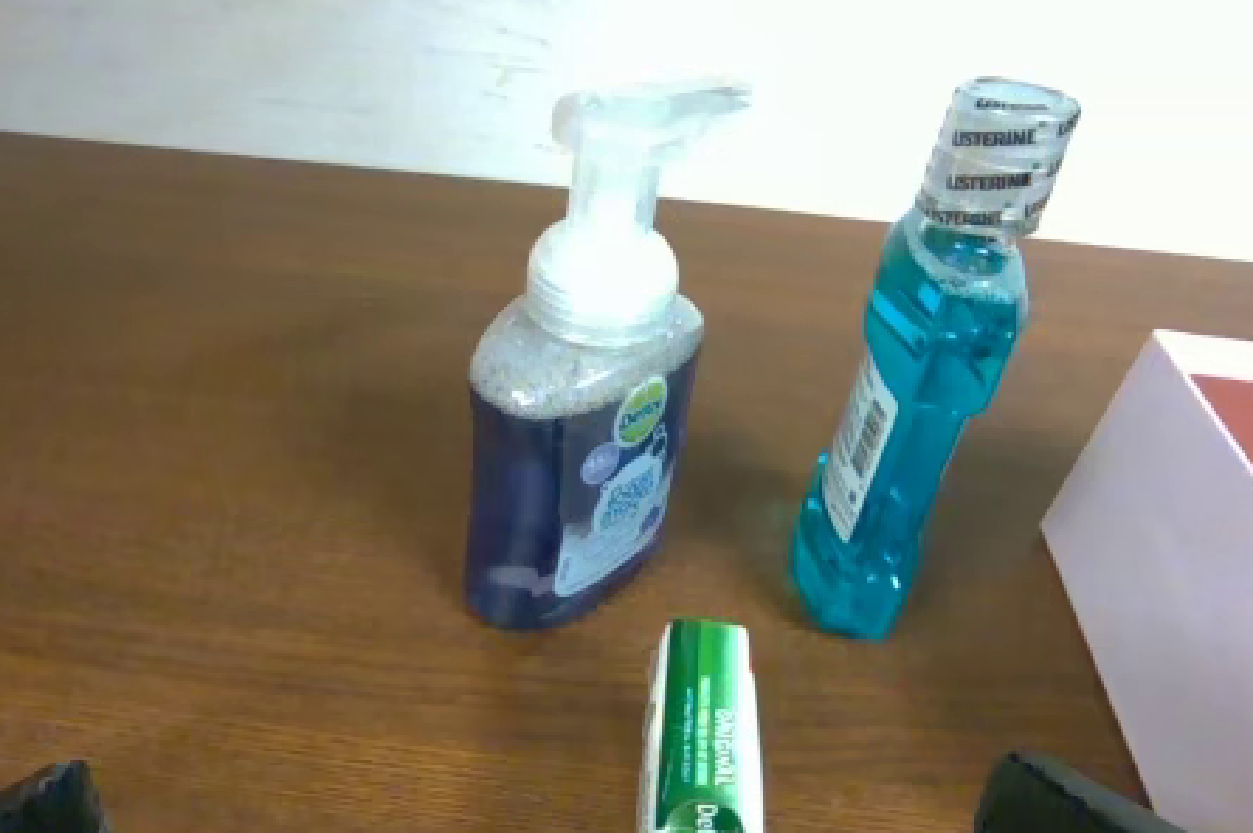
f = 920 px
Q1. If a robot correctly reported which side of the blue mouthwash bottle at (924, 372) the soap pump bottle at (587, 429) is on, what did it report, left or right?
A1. Left

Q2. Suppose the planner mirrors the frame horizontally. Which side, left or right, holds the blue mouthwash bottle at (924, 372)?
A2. Left

